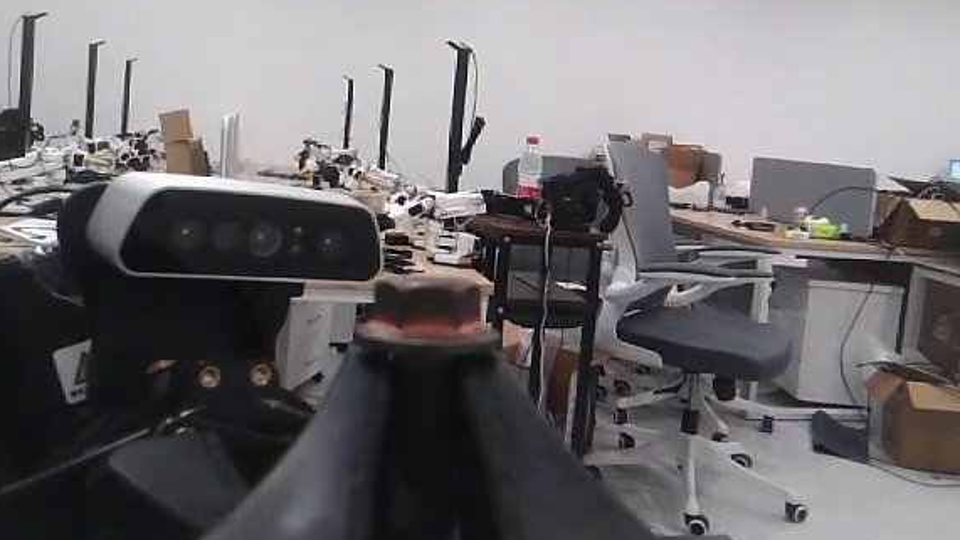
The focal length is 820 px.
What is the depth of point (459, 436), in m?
0.107
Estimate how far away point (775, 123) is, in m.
5.176
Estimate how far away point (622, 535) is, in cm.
7.3
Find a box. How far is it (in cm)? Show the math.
Pixel: (913, 414)
Edge pixels: (913, 382), (913, 468)
Span in pixels = 468 − 382 = 86 px
Actual span ≈ 30.9 cm
Depth = focal length × actual span / span in pixels = 820 × 30.9 / 86 = 294.6 cm
